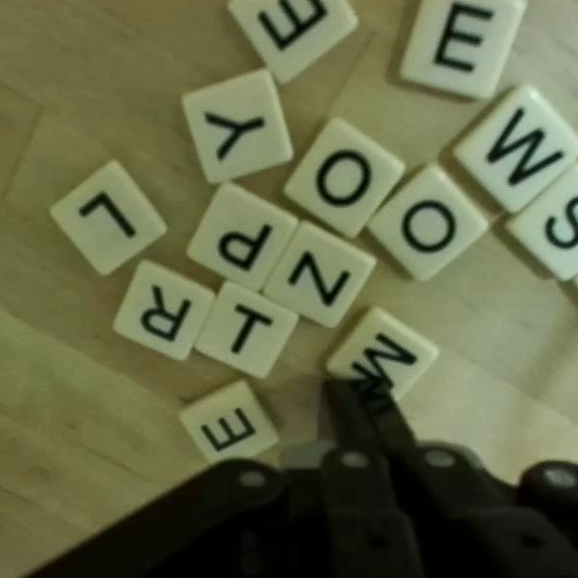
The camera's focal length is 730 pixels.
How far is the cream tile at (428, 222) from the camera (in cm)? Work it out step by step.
Real size ≈ 1.9 cm
Edges: (393, 256), (462, 192)
Size in pixels = sqrt((462 - 393)^2 + (256 - 192)^2) = 94 px
Depth = focal length * real size / size in pixels = 730 * 1.9 / 94 = 14.8 cm
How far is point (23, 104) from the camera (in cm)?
15.4
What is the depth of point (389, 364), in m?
0.168
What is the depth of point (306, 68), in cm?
14.7
